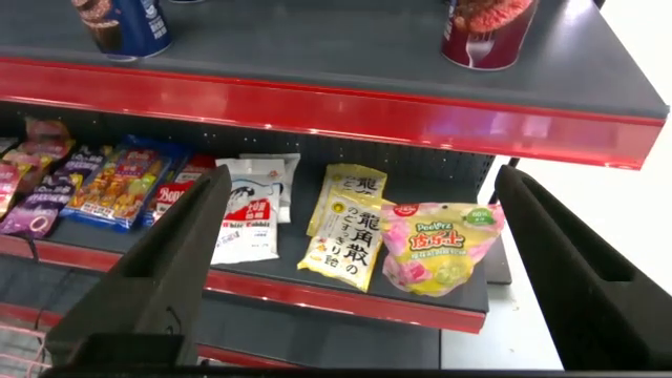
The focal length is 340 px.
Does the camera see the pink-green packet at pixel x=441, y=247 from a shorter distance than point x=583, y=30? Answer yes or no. No
